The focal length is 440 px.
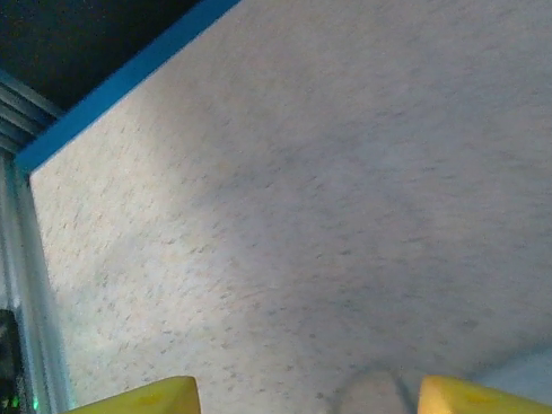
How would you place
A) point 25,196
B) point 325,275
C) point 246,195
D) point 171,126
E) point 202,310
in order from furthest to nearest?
point 25,196 > point 171,126 > point 246,195 > point 202,310 > point 325,275

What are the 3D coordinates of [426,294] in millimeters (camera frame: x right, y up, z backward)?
(95, -56, -273)

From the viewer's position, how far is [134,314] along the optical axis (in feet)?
1.224

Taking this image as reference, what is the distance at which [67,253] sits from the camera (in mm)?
441

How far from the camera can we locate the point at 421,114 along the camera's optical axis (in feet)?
1.072

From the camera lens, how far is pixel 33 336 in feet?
1.368

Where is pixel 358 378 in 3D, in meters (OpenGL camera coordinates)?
(0.052, -0.108, -0.270)

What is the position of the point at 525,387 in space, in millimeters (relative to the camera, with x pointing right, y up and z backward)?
(119, -86, -197)

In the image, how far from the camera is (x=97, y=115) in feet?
1.736

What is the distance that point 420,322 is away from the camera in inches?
10.53

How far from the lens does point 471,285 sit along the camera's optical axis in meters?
0.262

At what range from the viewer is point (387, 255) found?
295 mm

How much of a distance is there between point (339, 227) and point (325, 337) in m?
0.080

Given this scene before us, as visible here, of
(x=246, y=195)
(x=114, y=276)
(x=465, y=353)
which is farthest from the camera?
(x=114, y=276)

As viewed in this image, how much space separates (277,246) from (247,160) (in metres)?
0.088

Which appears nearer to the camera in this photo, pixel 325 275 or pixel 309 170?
pixel 325 275

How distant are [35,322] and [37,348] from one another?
0.090 feet

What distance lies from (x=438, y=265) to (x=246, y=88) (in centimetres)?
24.5

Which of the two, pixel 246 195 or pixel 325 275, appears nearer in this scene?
pixel 325 275

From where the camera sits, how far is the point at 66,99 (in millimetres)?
552

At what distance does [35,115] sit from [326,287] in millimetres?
437

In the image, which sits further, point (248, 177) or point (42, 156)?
point (42, 156)

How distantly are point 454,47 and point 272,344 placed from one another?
0.261m
